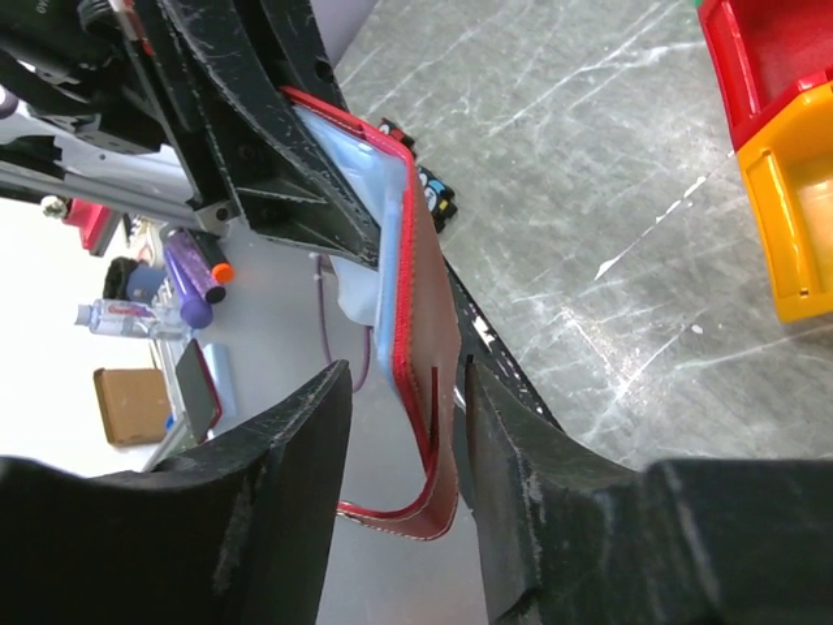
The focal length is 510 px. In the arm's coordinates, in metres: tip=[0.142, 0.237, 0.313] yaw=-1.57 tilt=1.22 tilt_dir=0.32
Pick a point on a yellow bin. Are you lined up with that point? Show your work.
Yellow bin: pixel (785, 162)
Where the gripper would land, going straight down: (691, 404)
Offset right in the picture ≈ 0.080 m
Offset up in the picture ≈ 0.156 m
Picture right, in the arm's axes = (cos(yaw), sin(yaw)) = (cos(-1.57), sin(-1.57)) = (0.001, -1.000)
Picture up, in the arm's axes = (-sin(yaw), cos(yaw)) = (1.000, 0.001)
Move = offset right · picture right + offset up · picture up = 0.080 · (0.001, -1.000) + 0.156 · (1.000, 0.001) = (0.156, -0.080) m
New position = tip + move = (0.142, 0.237) + (0.156, -0.080) = (0.298, 0.157) m
Length of the move = √(0.156² + (-0.080)²) = 0.175 m
Lined up (within 0.02 m)? 0.175 ≥ 0.02, so no
